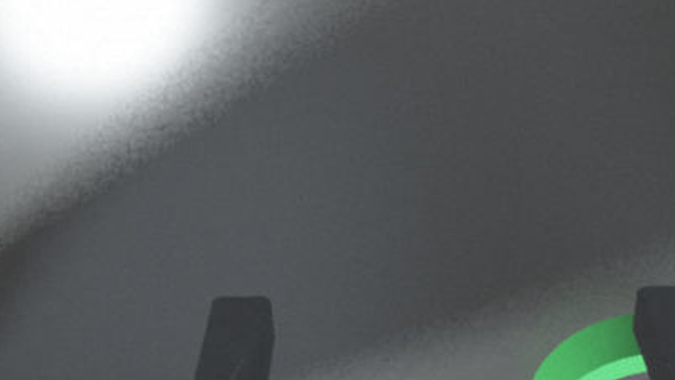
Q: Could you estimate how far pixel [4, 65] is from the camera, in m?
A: 0.323 m.
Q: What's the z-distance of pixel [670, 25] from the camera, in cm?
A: Close to 30.3 cm.
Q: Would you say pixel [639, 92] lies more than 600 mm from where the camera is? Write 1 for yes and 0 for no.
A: 0
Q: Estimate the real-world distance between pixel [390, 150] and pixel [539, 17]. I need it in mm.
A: Looks like 70 mm.
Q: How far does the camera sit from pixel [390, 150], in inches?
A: It's roughly 13.1 in from the lens.
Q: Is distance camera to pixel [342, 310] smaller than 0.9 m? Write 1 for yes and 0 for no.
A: 1
